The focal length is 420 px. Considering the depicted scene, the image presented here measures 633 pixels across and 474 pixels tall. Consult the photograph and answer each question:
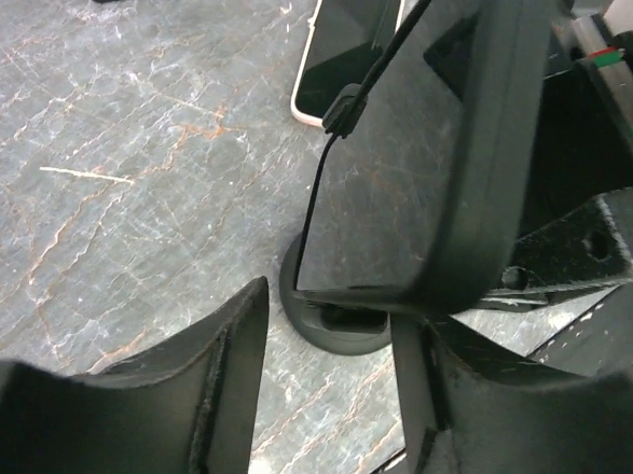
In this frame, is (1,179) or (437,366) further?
(1,179)

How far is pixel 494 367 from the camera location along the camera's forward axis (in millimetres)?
72

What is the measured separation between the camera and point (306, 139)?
0.359m

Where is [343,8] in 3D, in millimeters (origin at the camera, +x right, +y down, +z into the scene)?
(24, -203, 371)

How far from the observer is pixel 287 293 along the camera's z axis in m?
0.331

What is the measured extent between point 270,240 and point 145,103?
152 millimetres

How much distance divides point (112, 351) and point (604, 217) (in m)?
0.321

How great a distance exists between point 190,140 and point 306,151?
0.095 m

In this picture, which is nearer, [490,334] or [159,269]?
[159,269]

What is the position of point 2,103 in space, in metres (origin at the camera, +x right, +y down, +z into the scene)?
(-0.244, -0.104, 0.335)

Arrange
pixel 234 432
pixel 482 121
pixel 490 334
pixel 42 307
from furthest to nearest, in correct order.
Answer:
pixel 490 334 > pixel 42 307 > pixel 234 432 > pixel 482 121

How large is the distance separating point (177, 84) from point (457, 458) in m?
0.356

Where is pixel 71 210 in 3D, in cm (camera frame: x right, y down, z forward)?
(-18.7, -2.0, 32.8)

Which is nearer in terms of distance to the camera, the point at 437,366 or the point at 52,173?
the point at 437,366

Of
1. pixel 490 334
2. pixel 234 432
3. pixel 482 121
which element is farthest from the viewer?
pixel 490 334

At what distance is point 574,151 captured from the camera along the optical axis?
0.113 m

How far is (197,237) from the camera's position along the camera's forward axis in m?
0.336

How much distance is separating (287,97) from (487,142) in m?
0.320

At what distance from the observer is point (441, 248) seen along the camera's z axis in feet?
0.220

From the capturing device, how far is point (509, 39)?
68 mm

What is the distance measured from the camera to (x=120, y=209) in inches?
13.10

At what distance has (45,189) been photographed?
1.079 feet

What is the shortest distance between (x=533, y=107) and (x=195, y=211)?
0.302 meters
